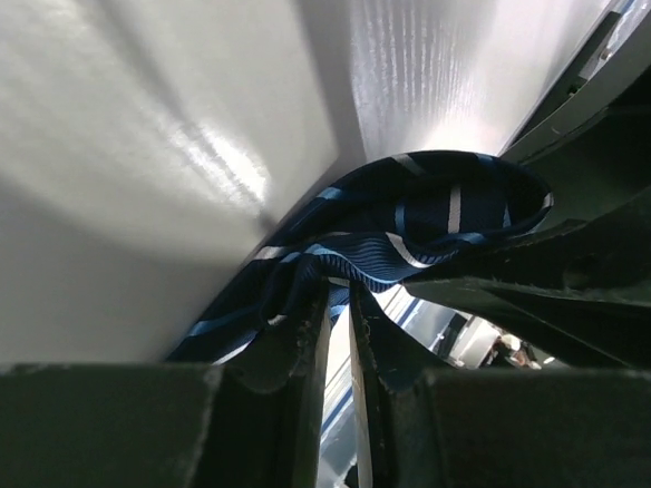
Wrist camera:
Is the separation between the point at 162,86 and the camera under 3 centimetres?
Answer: no
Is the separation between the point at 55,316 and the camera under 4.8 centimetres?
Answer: no
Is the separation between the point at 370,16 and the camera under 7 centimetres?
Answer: no
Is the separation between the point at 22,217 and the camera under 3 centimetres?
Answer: no
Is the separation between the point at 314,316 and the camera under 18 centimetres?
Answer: yes
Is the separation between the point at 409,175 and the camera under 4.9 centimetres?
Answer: no
